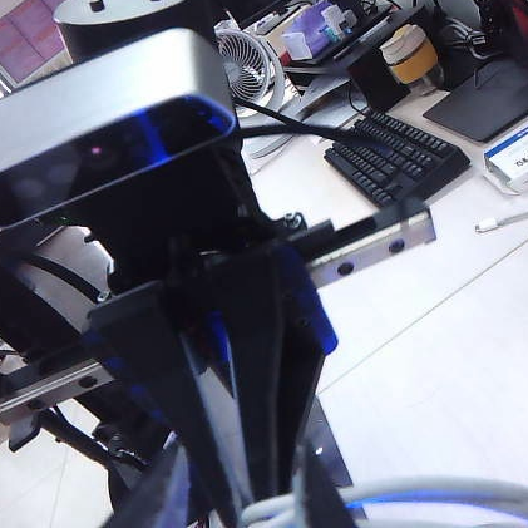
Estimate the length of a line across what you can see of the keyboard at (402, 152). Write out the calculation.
Physical span ~ 12.7 cm
Edges: (363, 192), (424, 131)
Span in pixels = sqrt((424 - 363)**2 + (192 - 131)**2) = 86 px
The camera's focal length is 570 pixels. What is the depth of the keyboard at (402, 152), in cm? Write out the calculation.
Depth = focal length * physical span / span in pixels = 570 * 12.7 / 86 = 84.2 cm
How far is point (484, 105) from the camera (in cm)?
86.8
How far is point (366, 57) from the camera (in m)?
1.111
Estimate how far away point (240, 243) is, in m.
0.204
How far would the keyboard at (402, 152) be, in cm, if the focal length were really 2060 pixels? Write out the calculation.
Depth = focal length * physical span / span in pixels = 2060 * 12.7 / 86 = 304.2 cm
